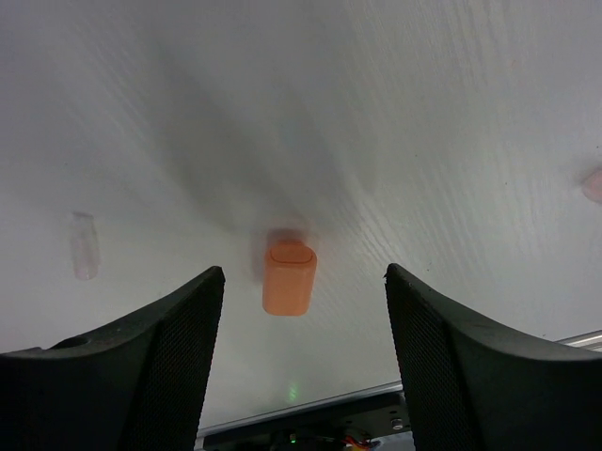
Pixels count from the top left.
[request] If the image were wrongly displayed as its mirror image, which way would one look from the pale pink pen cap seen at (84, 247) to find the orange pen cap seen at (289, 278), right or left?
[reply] left
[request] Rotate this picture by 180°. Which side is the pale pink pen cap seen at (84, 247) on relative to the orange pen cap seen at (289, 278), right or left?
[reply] right
